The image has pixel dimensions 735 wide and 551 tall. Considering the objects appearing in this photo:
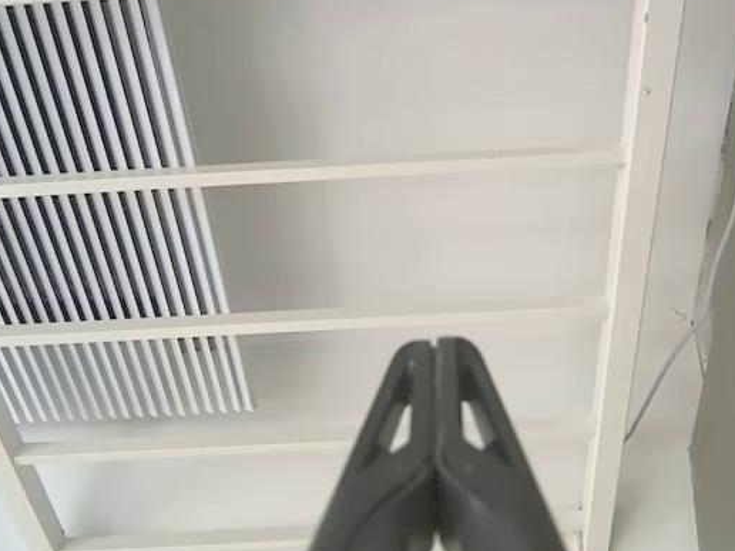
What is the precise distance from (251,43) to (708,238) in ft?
2.333

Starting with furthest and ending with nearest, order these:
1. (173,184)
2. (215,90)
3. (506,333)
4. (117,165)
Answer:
1. (506,333)
2. (215,90)
3. (117,165)
4. (173,184)

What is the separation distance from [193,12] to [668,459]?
3.184 ft

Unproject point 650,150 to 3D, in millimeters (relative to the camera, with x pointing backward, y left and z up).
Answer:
(-734, -303, 134)

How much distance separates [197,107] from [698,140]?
0.708 m

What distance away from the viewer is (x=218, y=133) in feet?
3.347

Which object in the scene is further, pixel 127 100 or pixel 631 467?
pixel 631 467

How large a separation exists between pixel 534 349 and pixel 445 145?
37.0 cm

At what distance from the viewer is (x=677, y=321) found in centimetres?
109.6

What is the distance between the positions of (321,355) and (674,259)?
0.592 meters

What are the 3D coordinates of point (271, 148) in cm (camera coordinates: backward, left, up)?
(-102.3, 13.5, 18.1)

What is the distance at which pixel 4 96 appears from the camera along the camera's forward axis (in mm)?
834

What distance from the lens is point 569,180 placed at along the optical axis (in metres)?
1.021

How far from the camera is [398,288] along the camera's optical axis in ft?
3.676

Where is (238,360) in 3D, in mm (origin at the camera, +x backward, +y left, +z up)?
(-1005, 181, -122)

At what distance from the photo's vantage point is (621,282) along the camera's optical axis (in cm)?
81.4

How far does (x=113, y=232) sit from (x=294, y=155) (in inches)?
10.96

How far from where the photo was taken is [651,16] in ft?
2.217

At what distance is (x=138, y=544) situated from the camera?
1.118 m

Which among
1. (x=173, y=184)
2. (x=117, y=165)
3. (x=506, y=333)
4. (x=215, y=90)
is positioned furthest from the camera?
(x=506, y=333)

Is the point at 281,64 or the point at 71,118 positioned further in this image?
the point at 281,64

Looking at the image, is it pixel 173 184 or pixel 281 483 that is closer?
pixel 173 184

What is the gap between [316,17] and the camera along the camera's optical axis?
93.8cm
